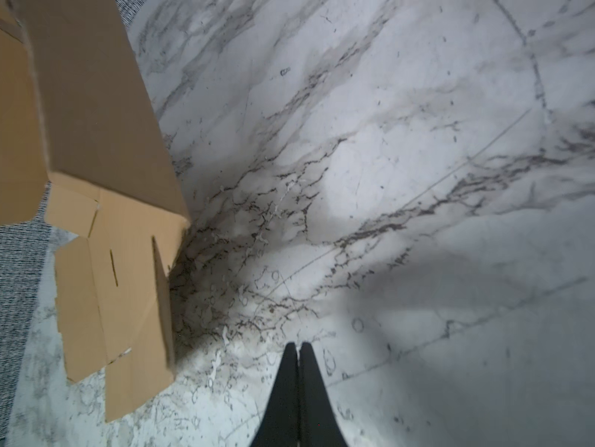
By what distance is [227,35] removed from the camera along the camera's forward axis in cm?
23.0

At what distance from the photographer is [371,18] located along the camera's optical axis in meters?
0.13

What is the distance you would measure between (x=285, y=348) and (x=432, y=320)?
5.7 cm

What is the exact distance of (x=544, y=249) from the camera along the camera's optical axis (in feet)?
0.26

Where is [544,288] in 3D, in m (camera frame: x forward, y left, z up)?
(0.078, -0.079, -0.019)

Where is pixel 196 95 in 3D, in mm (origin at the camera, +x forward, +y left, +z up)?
(248, 100, 118)

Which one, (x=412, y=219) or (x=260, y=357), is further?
(x=260, y=357)

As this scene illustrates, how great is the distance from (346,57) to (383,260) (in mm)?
109

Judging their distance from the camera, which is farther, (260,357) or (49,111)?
(260,357)

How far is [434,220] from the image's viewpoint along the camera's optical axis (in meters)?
0.10

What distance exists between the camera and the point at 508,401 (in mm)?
79

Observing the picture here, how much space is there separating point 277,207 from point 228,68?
0.14 meters

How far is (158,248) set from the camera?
0.410 ft

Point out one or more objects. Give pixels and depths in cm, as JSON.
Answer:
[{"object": "box", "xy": [89, 116], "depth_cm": 7.2}]

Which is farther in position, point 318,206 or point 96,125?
point 318,206

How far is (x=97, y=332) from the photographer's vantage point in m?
0.27

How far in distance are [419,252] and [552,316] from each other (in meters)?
0.04

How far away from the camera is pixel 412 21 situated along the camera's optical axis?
120 millimetres
